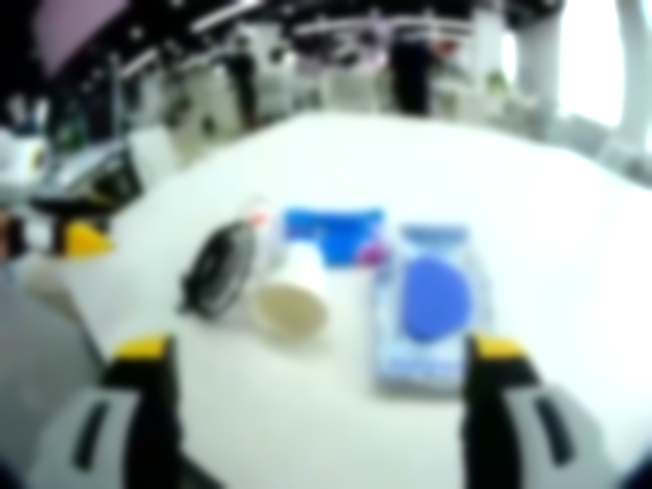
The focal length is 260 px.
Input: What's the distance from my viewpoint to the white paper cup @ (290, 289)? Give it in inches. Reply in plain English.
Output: About 8.0 inches.
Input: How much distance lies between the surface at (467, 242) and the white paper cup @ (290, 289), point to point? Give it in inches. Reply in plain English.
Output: The distance is about 9.1 inches.
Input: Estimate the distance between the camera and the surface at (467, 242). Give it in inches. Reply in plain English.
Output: The camera is 11.5 inches from the surface at (467, 242).
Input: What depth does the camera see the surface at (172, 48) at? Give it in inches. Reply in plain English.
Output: 124.2 inches or so.
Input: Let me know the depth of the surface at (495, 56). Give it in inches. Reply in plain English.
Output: Looks like 123.5 inches.
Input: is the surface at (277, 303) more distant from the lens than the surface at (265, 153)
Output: Nope
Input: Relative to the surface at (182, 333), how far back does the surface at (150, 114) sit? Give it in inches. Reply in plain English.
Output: I'd say 127.5 inches.
